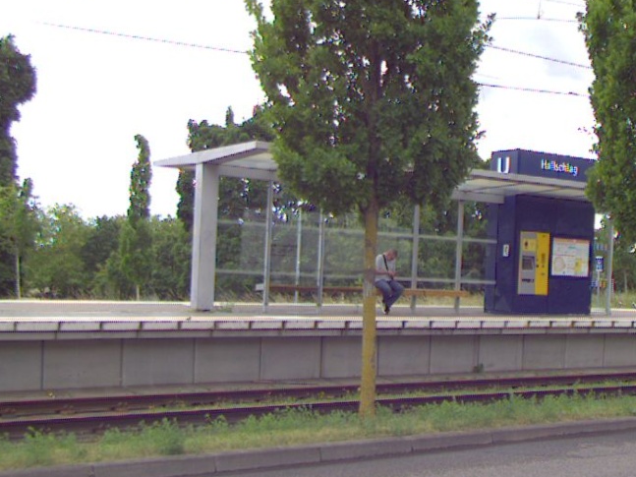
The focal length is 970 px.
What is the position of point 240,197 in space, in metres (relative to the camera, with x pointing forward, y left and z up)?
(47.59, 3.73, 1.93)

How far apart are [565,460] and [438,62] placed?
3.87 m

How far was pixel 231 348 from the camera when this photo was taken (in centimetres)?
1589

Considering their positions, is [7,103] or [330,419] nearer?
[330,419]

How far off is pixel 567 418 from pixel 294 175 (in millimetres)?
3785

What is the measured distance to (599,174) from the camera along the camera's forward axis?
13.3 metres

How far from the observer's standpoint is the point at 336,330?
17.0m

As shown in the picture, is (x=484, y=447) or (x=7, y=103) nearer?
(x=484, y=447)

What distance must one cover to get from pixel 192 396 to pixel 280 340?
2687 mm

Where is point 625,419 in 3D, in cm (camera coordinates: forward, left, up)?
(1043, -338, -191)

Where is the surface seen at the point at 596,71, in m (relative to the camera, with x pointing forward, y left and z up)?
(13.06, -3.77, 2.16)

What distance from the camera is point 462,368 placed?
716 inches

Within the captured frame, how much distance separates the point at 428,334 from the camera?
18064 mm

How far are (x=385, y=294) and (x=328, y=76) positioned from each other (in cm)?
883

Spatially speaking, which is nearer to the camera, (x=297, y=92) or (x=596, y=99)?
(x=297, y=92)

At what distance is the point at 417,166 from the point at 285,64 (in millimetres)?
2212

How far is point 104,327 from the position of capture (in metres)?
14.1

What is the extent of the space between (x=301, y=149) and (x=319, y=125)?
78 centimetres

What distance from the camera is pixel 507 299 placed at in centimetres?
2146

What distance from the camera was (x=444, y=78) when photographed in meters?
9.72

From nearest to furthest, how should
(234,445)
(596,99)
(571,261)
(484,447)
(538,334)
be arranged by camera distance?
(234,445), (484,447), (596,99), (538,334), (571,261)

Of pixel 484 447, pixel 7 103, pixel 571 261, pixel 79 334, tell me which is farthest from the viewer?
pixel 7 103

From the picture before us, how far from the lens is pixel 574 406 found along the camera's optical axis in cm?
1058
